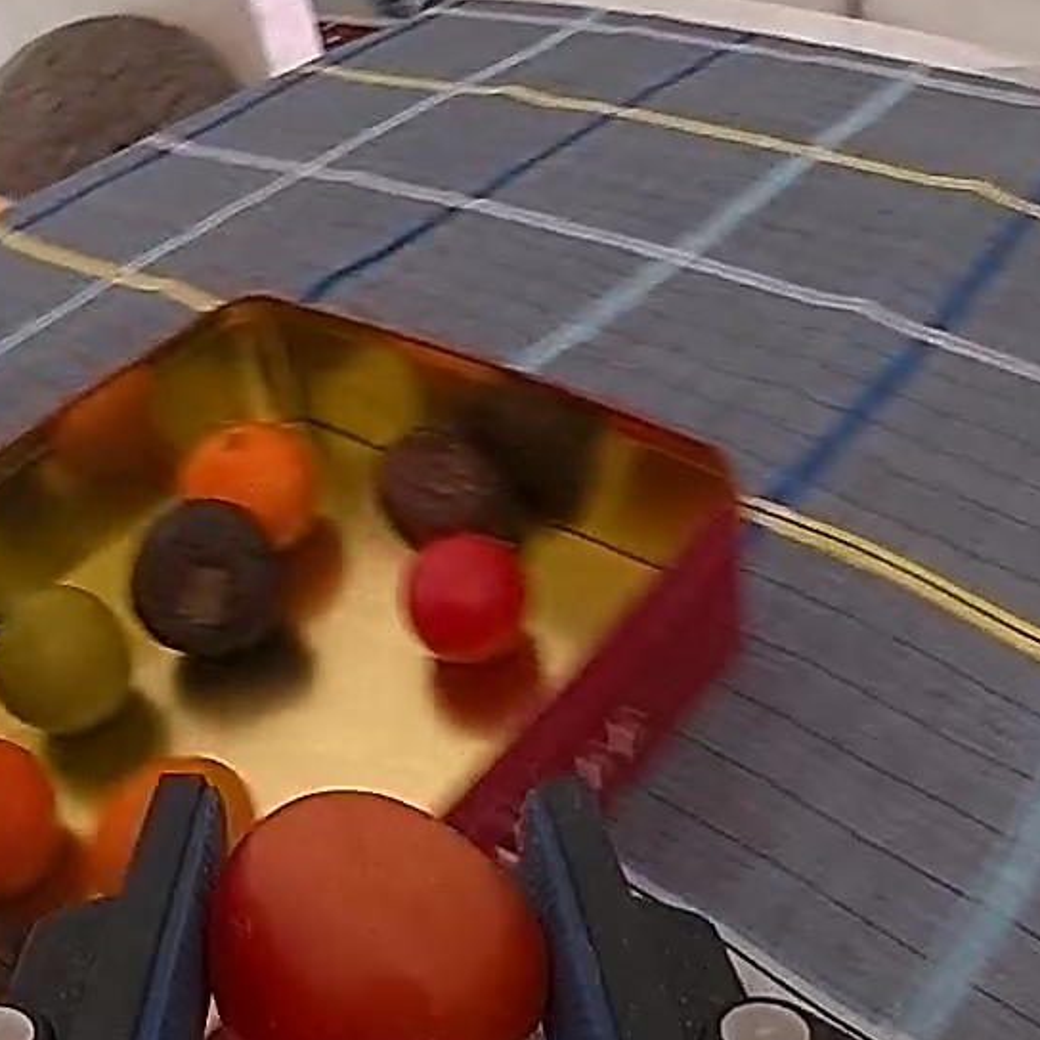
Operator: Were the wrist camera rolled upside down about its lens axis, would the red tomato at pixel column 377, row 966 show up to the right or left of the dark fruit at pixel column 207, row 585?
Robot: left
Operator: Suppose the robot spins its wrist half a turn around the camera's viewing axis. Would the red tomato at pixel column 377, row 966 then appear right or left of the dark fruit at pixel column 207, row 585?
Robot: left
Operator: Using top-left origin pixel coordinates, which of the red tomato at pixel column 377, row 966 or the dark fruit at pixel column 207, row 585 has the maximum vertical coordinate?
Robot: the red tomato
Operator: If the image is read out row by row starting from the top, is the red tomato at pixel column 377, row 966 reached before the dark fruit at pixel column 207, row 585?
Robot: no
